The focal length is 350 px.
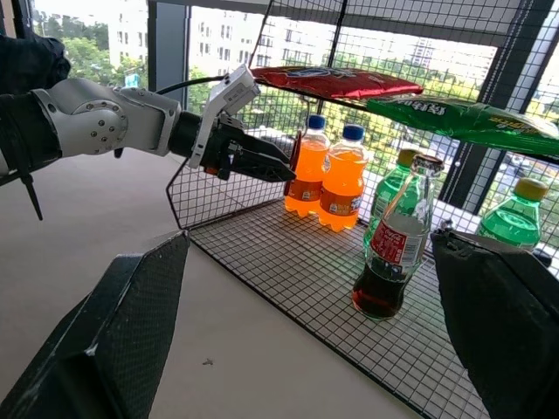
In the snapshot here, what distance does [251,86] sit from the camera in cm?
34.5

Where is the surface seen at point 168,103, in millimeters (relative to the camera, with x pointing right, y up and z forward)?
(-109, 109, 350)

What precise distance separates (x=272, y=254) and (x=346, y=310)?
12.0 centimetres

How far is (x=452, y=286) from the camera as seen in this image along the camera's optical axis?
0.279 feet

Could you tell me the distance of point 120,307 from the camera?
0.208 feet

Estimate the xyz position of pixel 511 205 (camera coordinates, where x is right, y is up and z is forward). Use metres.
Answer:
(0.259, 0.006, 0.375)

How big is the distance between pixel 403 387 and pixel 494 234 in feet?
0.641

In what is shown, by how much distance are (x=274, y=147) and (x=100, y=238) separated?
0.805 ft

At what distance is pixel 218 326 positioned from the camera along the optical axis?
33.2 centimetres

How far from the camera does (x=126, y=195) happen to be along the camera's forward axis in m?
0.546

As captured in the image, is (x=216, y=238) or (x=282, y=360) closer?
(x=282, y=360)

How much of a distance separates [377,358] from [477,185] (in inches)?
24.84

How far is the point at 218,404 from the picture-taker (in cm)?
26.3

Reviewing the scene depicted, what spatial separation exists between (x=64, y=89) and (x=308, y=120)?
1.019 feet

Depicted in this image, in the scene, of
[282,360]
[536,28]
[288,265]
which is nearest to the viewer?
[282,360]

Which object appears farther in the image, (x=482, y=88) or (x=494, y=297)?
(x=482, y=88)

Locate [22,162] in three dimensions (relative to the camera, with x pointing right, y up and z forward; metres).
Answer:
(-0.211, 0.040, 0.283)

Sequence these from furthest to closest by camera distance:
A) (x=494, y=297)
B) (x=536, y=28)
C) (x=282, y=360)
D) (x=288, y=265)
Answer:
(x=536, y=28), (x=288, y=265), (x=282, y=360), (x=494, y=297)

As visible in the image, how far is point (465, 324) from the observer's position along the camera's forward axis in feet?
0.258

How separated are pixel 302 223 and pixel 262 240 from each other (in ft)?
0.283

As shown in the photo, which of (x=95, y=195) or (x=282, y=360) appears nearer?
(x=282, y=360)

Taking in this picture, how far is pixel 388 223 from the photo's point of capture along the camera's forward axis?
33.8 centimetres

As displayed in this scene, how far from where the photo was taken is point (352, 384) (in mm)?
296
